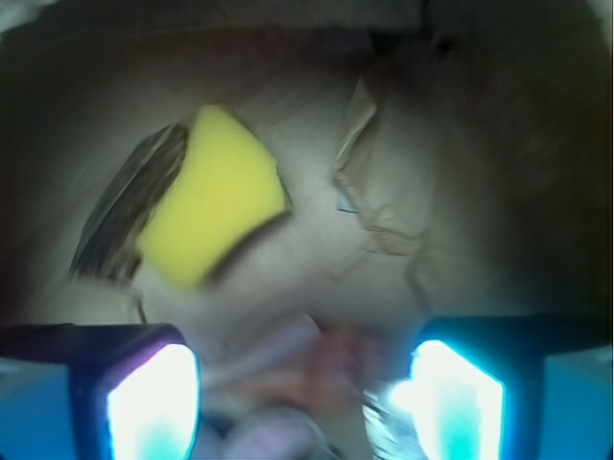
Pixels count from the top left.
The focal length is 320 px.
Input: Need depth of pixel <317, 94> from the camera. Measure in cm. Format: JSON
Output: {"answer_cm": 13.1}
Input: Estimate the distance between the camera and pixel <300, 224>. Measure in cm. Format: JSON
Output: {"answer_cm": 13.0}
Input: Between pixel <317, 94> and pixel <248, 321>, how far is it, in cm? Format: JSON
Output: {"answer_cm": 9.9}
Input: Length of the straight line joining pixel <300, 224> and pixel <253, 282>, in cm? Format: JSON
Output: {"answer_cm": 3.1}
